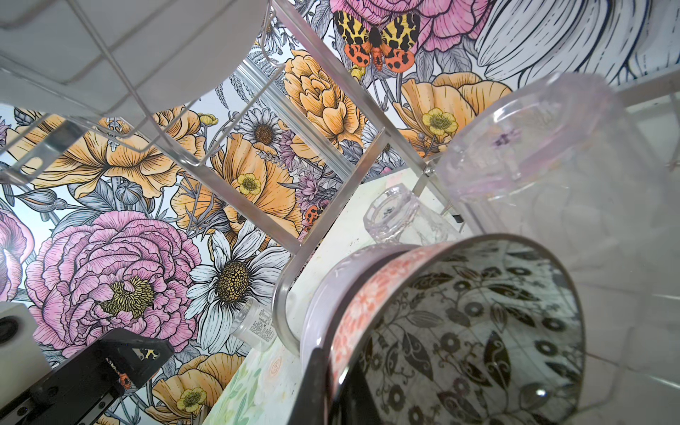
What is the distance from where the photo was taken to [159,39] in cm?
10.4

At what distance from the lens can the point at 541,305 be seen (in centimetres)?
10.6

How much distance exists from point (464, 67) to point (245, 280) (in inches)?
25.50

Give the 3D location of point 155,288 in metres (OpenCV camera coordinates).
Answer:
(-0.435, 0.145, 0.583)

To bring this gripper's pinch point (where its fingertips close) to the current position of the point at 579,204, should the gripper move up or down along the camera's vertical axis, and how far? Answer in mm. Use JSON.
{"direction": "up", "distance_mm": 58}

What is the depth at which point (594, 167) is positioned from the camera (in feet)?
0.274

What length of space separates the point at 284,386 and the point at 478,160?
416mm

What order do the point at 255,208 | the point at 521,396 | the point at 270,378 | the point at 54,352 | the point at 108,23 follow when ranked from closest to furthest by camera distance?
the point at 108,23 → the point at 521,396 → the point at 255,208 → the point at 270,378 → the point at 54,352

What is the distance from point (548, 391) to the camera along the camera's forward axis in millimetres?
109

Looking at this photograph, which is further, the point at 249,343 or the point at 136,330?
the point at 136,330

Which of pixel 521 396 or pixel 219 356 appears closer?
pixel 521 396

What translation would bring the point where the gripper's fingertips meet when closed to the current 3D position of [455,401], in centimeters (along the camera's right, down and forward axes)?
(6.6, 3.7, 3.2)

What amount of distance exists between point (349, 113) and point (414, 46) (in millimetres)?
232

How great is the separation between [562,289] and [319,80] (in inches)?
23.00

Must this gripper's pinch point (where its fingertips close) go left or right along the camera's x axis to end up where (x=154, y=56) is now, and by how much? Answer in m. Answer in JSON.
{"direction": "left", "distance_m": 0.078}

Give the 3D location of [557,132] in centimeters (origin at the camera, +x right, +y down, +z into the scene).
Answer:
(8.5, -3.3, 9.0)

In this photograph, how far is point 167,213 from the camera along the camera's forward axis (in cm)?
59.5

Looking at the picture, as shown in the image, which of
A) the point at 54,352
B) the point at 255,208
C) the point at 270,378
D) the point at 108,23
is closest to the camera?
the point at 108,23

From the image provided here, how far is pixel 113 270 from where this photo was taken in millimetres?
553

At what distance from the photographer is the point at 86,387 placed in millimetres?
234

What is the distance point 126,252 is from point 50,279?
0.140m

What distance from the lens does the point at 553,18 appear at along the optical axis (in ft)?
0.848

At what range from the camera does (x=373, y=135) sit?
594 mm

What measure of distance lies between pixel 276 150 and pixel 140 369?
570mm

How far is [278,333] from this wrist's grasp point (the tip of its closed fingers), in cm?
13.3

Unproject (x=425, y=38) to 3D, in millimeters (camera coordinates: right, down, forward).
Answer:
(135, -257, 349)

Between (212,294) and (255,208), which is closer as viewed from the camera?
(255,208)
